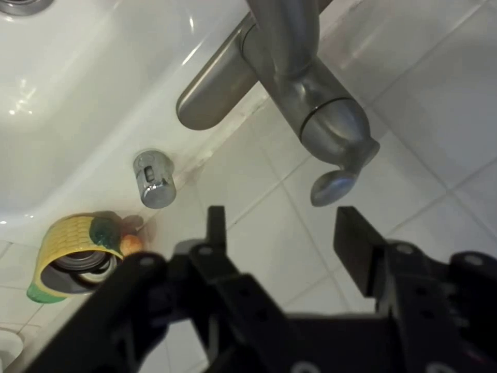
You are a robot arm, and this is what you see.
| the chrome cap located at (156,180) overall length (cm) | 7.6 |
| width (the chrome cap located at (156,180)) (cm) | 4.3 |
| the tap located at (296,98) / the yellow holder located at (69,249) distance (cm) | 33.3 |
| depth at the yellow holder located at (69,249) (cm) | 46.9 |
